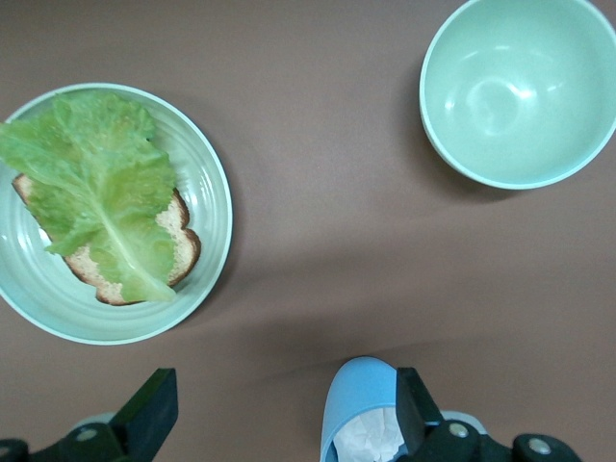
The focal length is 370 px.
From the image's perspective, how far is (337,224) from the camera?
0.306 metres

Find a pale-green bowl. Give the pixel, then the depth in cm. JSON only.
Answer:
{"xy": [520, 90], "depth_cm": 28.4}

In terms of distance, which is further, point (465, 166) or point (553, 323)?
point (553, 323)

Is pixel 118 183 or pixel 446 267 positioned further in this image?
pixel 446 267

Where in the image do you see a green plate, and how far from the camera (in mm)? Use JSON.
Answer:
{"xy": [217, 193], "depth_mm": 294}

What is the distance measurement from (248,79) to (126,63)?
101 mm

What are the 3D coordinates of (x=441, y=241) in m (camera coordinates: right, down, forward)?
(0.107, 0.005, 0.306)

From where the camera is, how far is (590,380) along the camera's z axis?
310 millimetres

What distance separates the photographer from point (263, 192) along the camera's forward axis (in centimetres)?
30.5

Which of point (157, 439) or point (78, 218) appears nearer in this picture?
point (157, 439)

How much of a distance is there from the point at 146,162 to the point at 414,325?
0.246 metres

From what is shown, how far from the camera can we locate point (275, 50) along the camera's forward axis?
29.9 centimetres

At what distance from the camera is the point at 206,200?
0.298 m

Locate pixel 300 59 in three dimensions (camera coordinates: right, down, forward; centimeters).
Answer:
(-0.8, -14.2, 29.9)

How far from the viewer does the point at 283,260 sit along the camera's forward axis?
30.8 centimetres

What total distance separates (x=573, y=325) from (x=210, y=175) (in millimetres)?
322

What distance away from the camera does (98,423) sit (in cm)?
10.9

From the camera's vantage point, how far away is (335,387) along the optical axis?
275 mm

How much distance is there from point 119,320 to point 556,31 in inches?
15.40
